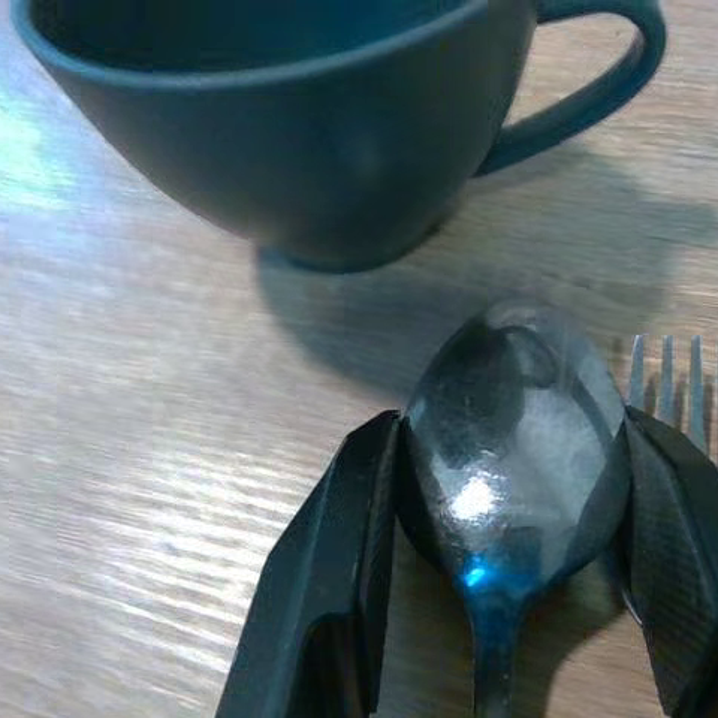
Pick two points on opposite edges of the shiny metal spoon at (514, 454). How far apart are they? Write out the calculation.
True span ≈ 5.3 cm
Edge pixels: (514, 305), (514, 646)
Apparent span = 646 - 305 = 341 px
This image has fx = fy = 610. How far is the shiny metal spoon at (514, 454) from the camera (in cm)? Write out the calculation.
Distance = focal length × true span / apparent span = 610 × 5.3 / 341 = 9.5 cm
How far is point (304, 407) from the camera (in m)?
0.124
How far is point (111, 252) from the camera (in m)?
0.149
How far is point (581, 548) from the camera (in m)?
0.085
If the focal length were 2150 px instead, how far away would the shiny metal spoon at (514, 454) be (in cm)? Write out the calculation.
Distance = focal length × true span / apparent span = 2150 × 5.3 / 341 = 33.4 cm
